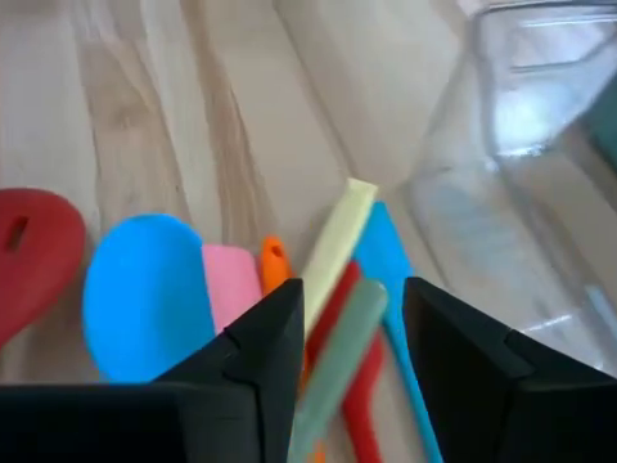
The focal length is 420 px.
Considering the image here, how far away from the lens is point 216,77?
27.3 cm

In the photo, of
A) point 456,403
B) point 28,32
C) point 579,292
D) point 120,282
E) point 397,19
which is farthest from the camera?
point 397,19

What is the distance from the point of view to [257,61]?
286 mm

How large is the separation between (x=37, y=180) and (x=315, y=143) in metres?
0.151

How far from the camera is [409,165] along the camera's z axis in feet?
0.860

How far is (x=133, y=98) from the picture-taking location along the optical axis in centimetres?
25.3

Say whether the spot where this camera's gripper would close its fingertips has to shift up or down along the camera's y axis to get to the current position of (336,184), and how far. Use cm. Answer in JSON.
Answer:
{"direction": "up", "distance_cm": 4.6}

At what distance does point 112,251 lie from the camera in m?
0.182

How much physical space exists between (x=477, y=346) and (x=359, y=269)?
0.490 ft

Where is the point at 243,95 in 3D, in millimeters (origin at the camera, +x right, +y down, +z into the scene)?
(-41, -86, 268)

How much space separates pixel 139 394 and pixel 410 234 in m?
0.215

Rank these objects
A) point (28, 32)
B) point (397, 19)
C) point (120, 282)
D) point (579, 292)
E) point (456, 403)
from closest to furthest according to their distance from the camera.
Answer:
point (456, 403), point (120, 282), point (579, 292), point (28, 32), point (397, 19)

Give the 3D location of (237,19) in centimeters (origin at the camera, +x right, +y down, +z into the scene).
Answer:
(-5.1, -15.3, 30.3)

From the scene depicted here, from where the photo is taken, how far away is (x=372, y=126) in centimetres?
27.3

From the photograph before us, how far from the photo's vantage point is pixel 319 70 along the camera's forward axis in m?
0.292

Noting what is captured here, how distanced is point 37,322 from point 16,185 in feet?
0.246

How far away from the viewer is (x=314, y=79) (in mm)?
286

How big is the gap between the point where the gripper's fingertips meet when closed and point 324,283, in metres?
0.096

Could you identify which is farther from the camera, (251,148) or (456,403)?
(251,148)

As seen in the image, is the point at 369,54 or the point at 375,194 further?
the point at 369,54

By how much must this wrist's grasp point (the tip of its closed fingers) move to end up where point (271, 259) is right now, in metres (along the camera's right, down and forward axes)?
(-0.033, -0.005, 0.096)

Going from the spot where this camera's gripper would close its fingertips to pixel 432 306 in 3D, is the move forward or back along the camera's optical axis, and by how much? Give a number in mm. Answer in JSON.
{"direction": "back", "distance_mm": 25}

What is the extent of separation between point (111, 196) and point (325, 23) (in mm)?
206

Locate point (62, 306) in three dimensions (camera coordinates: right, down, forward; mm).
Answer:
(-110, 34, 190)

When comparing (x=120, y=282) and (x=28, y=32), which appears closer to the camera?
(x=120, y=282)

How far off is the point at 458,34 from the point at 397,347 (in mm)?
272

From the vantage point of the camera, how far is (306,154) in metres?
0.254
